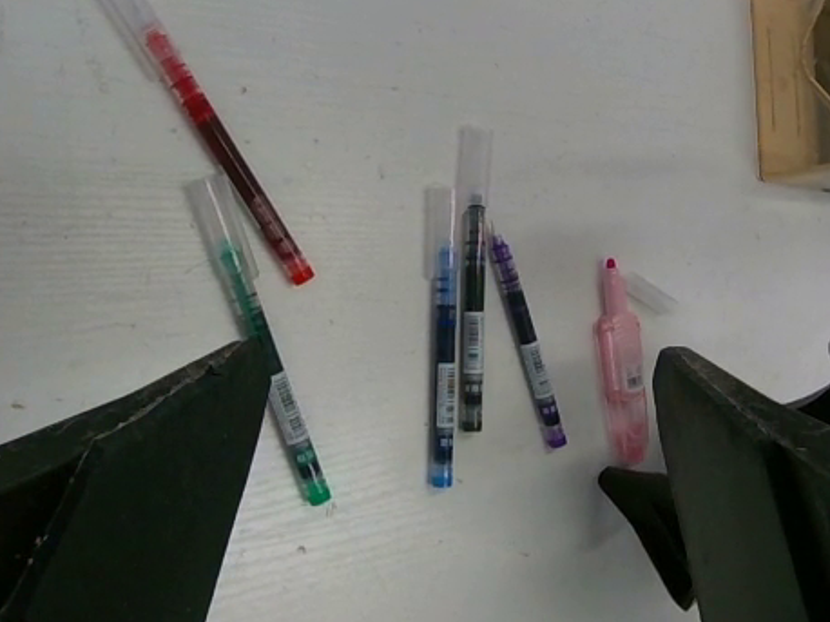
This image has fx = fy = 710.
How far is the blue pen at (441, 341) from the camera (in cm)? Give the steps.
True size ≈ 14.2 cm
Edges: (441, 187), (441, 486)
Size in the image = 486 - 187 = 299 px
Distance = focal length × true size / size in the image = 710 × 14.2 / 299 = 33.7 cm
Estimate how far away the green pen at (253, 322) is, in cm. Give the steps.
True size ≈ 14.1 cm
Edges: (205, 178), (314, 505)
Size in the image = √((314 - 205)² + (505 - 178)²) = 345 px
Distance = focal length × true size / size in the image = 710 × 14.1 / 345 = 29.0 cm
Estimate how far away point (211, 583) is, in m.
0.123
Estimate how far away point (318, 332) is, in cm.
30.8
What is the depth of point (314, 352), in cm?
30.6
